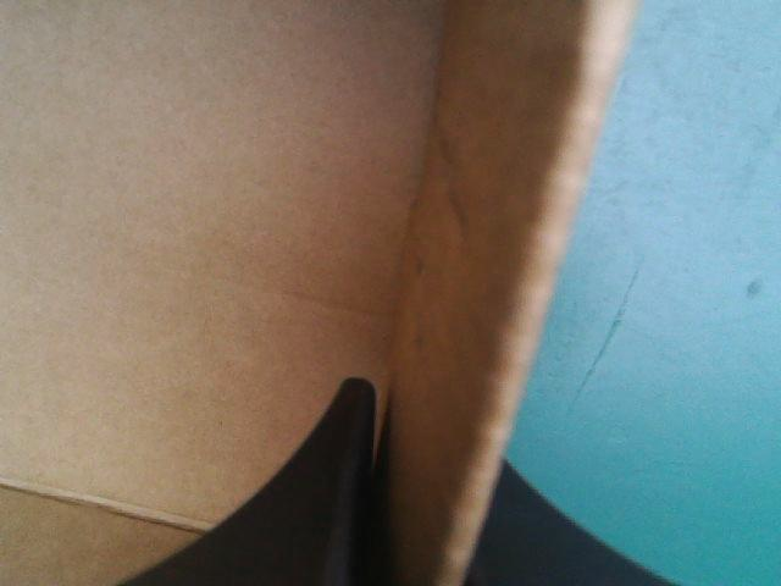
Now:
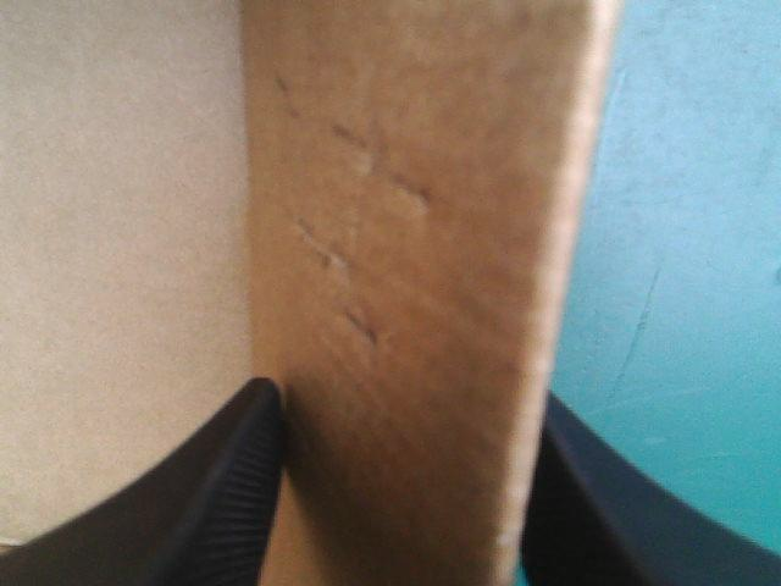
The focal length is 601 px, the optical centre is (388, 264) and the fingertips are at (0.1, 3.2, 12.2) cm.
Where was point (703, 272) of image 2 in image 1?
[680, 277]
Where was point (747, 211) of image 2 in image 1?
[726, 223]
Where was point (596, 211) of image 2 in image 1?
[585, 207]
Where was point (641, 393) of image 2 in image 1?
[609, 389]
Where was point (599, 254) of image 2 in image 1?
[584, 249]
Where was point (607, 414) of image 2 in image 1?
[576, 407]
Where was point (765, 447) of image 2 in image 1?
[723, 457]
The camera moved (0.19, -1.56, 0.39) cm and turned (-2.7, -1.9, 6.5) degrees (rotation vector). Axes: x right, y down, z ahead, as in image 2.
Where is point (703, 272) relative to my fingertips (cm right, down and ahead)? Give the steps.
In image 1: (680, 277)
Lens distortion: small
With the camera's turn undone = (680, 277) rotated by (2.7, 1.9, -6.5) degrees = (703, 214)
Disparity in y = 214 - 272 = -58 px
Pixels from centre = 214 - 264 = -50 px
Depth = (focal length * move down - pixels from centre * move ahead) / disparity = (601 * (-1.56) - (-50) * 0.39) / (-58) = (-937.56 - (-19.5)) / (-58) = -918.06 / (-58) = 15.8 cm
Right of the camera = (x - centre x) * depth / focal length = (703 - 388) * 15.8 / 601 = 8.3 cm
Down from the camera = (y - centre y) * depth / focal length = (272 - 264) * 15.8 / 601 = 0.2 cm
Offset = (right, down, depth) - fingertips = (8.3, 0.2, 15.8) - (0.1, 3.2, 12.2) = (8.2, -3.0, 3.6) cm
If I closed now, would that point be between the fingertips? no
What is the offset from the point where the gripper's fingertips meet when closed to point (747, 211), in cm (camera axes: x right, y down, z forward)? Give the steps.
In image 1: (726, 223)
Lens distortion: small
With the camera's turn undone = (726, 223) rotated by (2.7, 1.9, -6.5) degrees = (746, 153)
Disparity in y = 153 - 211 = -58 px
Pixels from centre = 153 - 264 = -111 px
Depth = (focal length * move down - pixels from centre * move ahead) / disparity = (601 * (-1.56) - (-111) * 0.39) / (-58) = (-937.56 - (-43.29)) / (-58) = -894.27 / (-58) = 15.4 cm
Right of the camera = (x - centre x) * depth / focal length = (747 - 388) * 15.4 / 601 = 9.2 cm
Down from the camera = (y - centre y) * depth / focal length = (211 - 264) * 15.4 / 601 = -1.4 cm
Offset = (right, down, depth) - fingertips = (9.2, -1.4, 15.4) - (0.1, 3.2, 12.2) = (9.1, -4.6, 3.2) cm
If I closed now, would that point be between the fingertips? no
